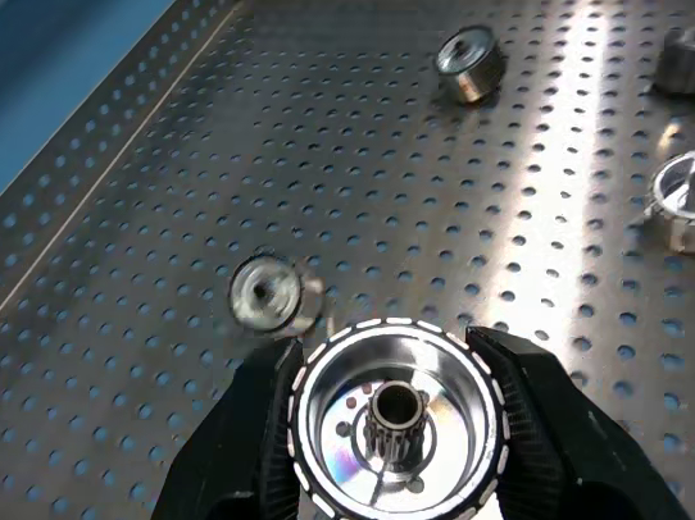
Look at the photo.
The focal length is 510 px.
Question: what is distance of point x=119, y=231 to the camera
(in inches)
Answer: Roughly 14.5 in.

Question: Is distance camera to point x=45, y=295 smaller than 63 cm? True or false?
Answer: True

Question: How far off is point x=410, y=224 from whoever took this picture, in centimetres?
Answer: 31.2 cm.

